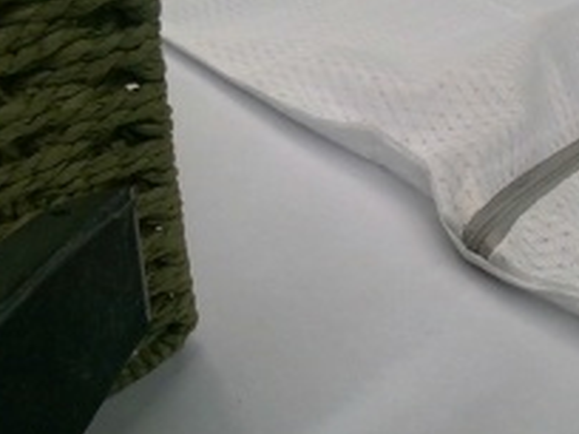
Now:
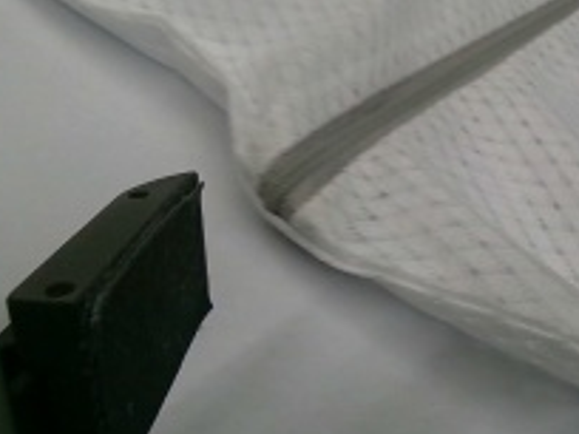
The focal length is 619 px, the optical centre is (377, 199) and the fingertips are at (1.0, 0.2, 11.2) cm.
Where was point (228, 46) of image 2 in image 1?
[412, 144]
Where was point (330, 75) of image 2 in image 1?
[496, 160]
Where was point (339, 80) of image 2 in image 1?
[501, 164]
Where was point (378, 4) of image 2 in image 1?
[520, 112]
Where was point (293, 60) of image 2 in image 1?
[473, 150]
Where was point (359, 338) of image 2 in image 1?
[542, 336]
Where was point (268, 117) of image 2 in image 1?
[464, 188]
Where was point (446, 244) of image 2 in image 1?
out of view
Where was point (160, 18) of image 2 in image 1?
[372, 125]
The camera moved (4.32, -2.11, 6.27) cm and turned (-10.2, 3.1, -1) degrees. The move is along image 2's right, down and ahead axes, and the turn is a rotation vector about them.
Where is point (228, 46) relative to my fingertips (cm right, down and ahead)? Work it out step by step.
In image 1: (412, 144)
Lens distortion: small
With the camera's turn undone = (412, 144) rotated by (10.2, -3.1, 1) degrees = (381, 30)
Disparity in x = 381 − 228 = 153 px
Pixels from centre = 381 − 377 = 4 px
Depth = (focal length × move right − pixels from centre × move ahead) / disparity = (619 × 4.32 − 4 × 6.27) / 153 = (2674.08 − 25.08) / 153 = 2649 / 153 = 17.3 cm
Right of the camera = (x − centre x) × depth / focal length = (228 − 377) × 17.3 / 619 = -4.2 cm
Down from the camera = (y − centre y) × depth / focal length = (46 − 199) × 17.3 / 619 = -4.3 cm
Offset = (right, down, depth) − fingertips = (-4.2, -4.3, 17.3) − (1.0, 0.2, 11.2) = (-5.2, -4.5, 6.1) cm
Would the fingertips close on that exact spot? no
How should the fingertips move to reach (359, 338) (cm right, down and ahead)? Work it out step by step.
In image 1: (542, 336)
Lens distortion: small
With the camera's turn undone = (542, 336) rotated by (10.2, -3.1, 1) degrees = (502, 225)
Disparity in x = 502 − 359 = 143 px
Pixels from centre = 502 − 377 = 125 px
Depth = (focal length × move right − pixels from centre × move ahead) / disparity = (619 × 4.32 − 125 × 6.27) / 143 = (2674.08 − 783.75) / 143 = 1890.33 / 143 = 13.2 cm
Right of the camera = (x − centre x) × depth / focal length = (359 − 377) × 13.2 / 619 = -0.4 cm
Down from the camera = (y − centre y) × depth / focal length = (338 − 199) × 13.2 / 619 = 3.0 cm
Offset = (right, down, depth) − fingertips = (-0.4, 3.0, 13.2) − (1.0, 0.2, 11.2) = (-1.4, 2.8, 2.0) cm
Would the fingertips close on that exact spot? no
